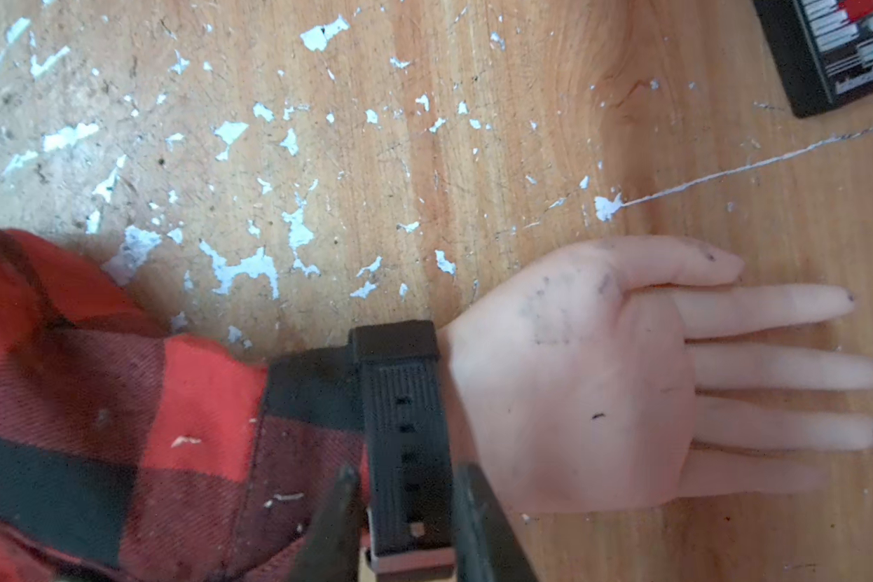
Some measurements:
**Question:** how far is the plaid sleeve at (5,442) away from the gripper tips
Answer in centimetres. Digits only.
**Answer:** 10.3

